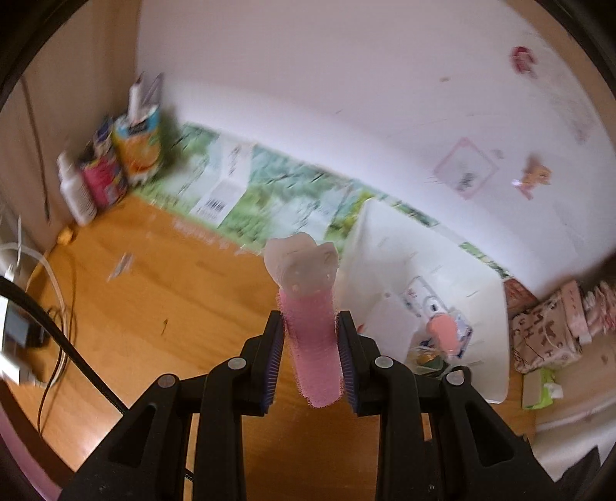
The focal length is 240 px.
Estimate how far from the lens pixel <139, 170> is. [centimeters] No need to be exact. Roughly 30 centimeters
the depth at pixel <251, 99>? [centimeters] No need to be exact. Roughly 26 centimeters
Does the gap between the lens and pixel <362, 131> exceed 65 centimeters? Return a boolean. False
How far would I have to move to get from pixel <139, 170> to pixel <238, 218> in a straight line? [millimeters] Roughly 200 millimeters
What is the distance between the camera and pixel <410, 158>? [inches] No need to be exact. Roughly 10 inches
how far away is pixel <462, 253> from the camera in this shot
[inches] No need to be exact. Roughly 13 inches
